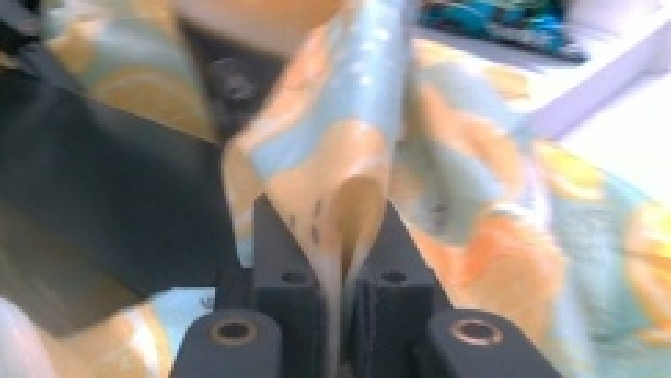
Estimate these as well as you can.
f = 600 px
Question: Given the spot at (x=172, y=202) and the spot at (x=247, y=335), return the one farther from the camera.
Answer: spot at (x=172, y=202)

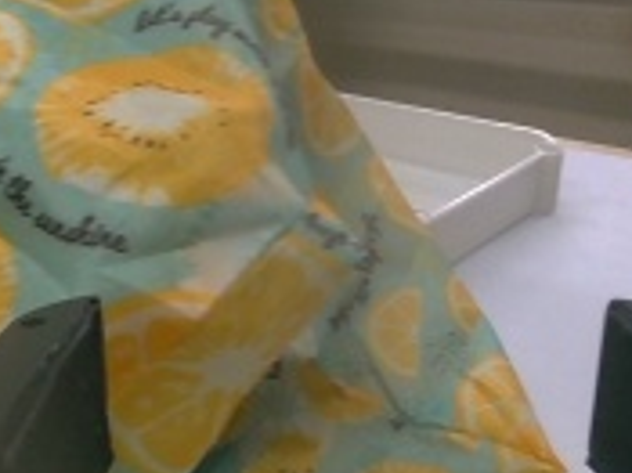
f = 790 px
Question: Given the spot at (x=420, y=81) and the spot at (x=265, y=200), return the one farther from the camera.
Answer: spot at (x=420, y=81)

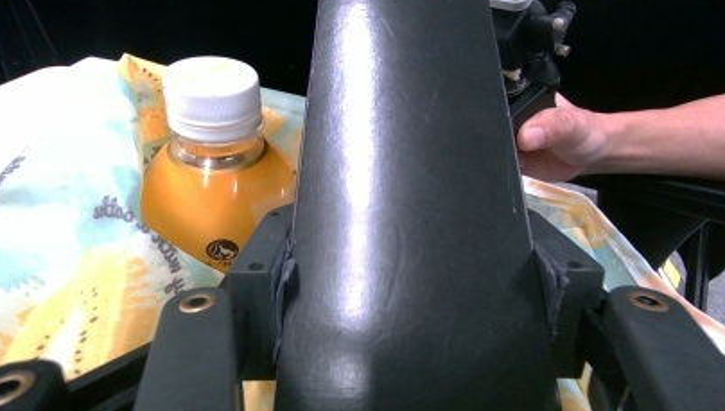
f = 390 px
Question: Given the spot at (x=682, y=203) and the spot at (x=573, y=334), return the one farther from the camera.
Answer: spot at (x=682, y=203)

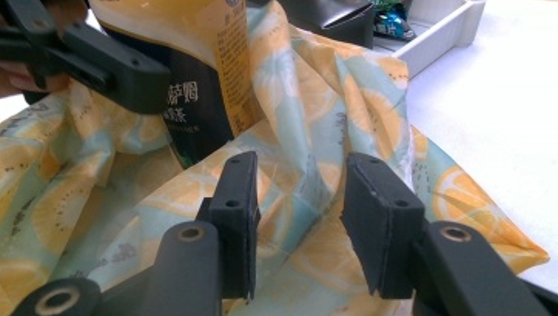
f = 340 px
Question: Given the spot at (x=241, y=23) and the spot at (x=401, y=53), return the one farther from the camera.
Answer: spot at (x=401, y=53)

